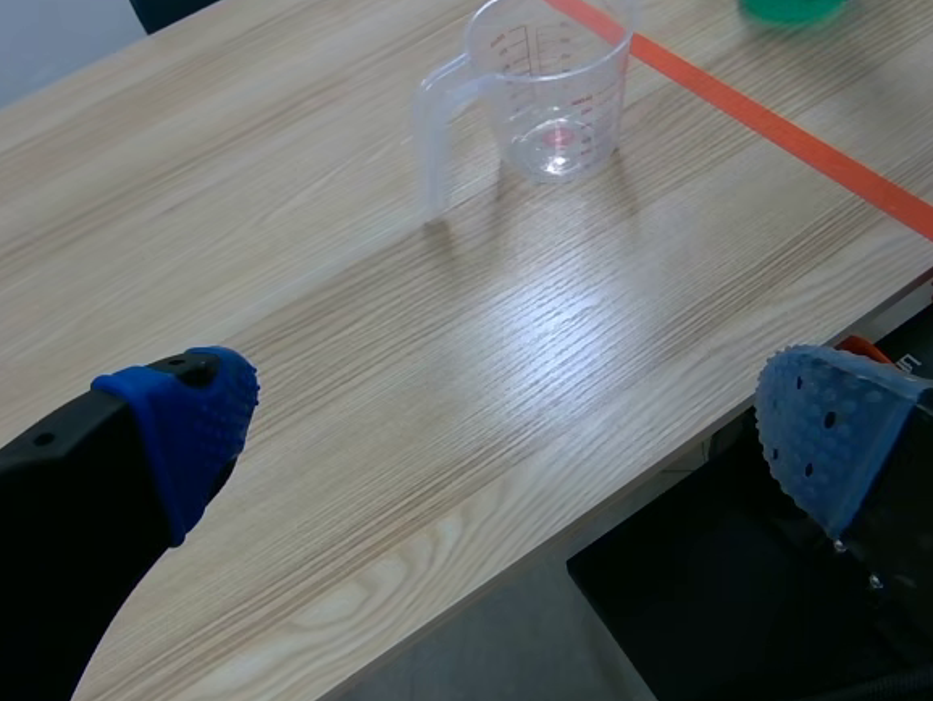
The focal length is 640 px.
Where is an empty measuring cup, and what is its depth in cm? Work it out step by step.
Location: (549, 81)
Opposite edges: (414, 107), (623, 86)
Apparent size = √((623 − 414)² + (107 − 86)²) = 210 px
Real size ≈ 11.4 cm
Depth = focal length × real size / apparent size = 640 × 11.4 / 210 = 34.7 cm
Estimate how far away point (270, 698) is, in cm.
26.5
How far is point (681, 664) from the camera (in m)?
0.446
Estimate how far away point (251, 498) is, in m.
0.317
